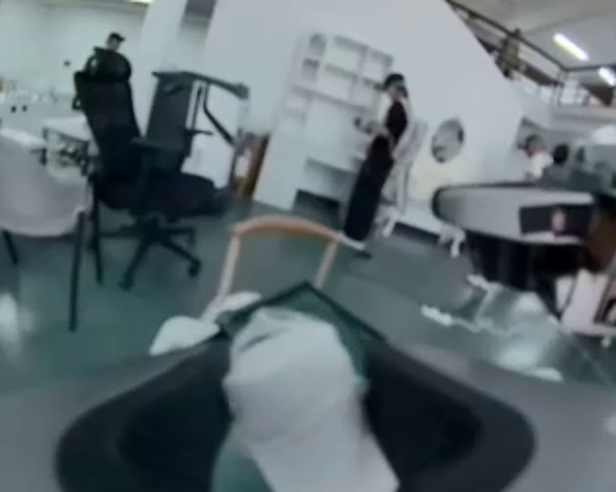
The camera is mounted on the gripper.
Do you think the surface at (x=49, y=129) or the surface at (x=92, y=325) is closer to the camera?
the surface at (x=92, y=325)

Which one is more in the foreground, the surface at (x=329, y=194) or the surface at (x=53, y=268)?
the surface at (x=53, y=268)

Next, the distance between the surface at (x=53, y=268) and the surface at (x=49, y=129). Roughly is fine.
~121 centimetres

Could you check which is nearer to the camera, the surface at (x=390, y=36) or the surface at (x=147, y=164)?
the surface at (x=147, y=164)

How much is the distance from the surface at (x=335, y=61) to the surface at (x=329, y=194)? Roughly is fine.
~154 centimetres

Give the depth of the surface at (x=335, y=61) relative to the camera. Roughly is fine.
~270 centimetres

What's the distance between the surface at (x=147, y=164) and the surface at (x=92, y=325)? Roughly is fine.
~72 centimetres

